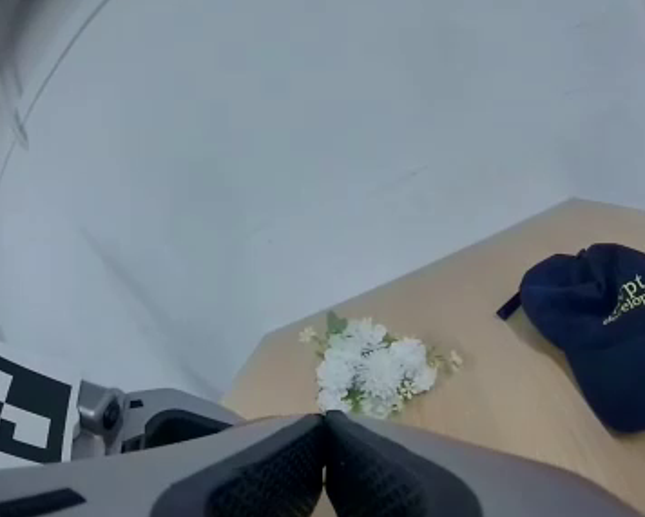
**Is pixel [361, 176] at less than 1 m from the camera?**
Yes

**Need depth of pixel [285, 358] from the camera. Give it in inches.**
25.6 in

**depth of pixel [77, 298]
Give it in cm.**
111.5 cm

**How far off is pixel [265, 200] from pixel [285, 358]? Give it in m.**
0.450 m

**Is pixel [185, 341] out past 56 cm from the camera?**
Yes

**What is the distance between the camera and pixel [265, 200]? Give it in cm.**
80.1 cm

